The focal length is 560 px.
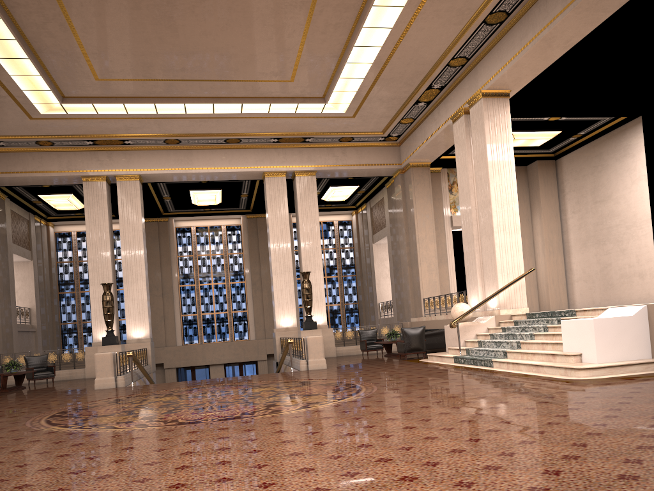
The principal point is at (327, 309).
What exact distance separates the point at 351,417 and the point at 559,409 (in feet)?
6.93

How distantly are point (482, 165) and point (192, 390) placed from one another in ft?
28.3

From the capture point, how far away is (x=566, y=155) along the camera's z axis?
64.4 ft

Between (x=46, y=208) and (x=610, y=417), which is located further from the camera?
(x=46, y=208)

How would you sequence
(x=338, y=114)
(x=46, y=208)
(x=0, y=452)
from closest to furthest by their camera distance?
(x=0, y=452) < (x=338, y=114) < (x=46, y=208)

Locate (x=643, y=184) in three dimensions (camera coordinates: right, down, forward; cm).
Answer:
(913, -363, 1624)

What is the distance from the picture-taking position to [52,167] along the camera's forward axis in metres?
17.5

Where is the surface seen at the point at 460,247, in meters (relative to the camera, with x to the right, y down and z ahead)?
(6.63, -3.11, 28.03)

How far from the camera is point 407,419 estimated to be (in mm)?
5700

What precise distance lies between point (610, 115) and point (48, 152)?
55.0 feet

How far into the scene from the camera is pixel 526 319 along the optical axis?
39.6 ft

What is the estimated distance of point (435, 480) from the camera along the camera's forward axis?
3.45 m

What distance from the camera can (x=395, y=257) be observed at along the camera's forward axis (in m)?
21.4

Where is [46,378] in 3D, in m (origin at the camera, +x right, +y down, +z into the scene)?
(-8.03, 1.94, 16.10)

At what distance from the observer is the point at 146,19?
1132 centimetres

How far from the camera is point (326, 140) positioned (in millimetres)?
18870

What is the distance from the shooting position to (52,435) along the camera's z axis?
6.46 metres

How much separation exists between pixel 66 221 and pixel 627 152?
21.3 meters

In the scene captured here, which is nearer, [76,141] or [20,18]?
[20,18]

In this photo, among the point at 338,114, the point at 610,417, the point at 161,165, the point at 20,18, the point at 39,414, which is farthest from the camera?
the point at 161,165

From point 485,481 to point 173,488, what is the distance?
2.01m

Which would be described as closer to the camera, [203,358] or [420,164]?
[420,164]

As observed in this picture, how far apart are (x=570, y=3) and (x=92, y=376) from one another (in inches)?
615
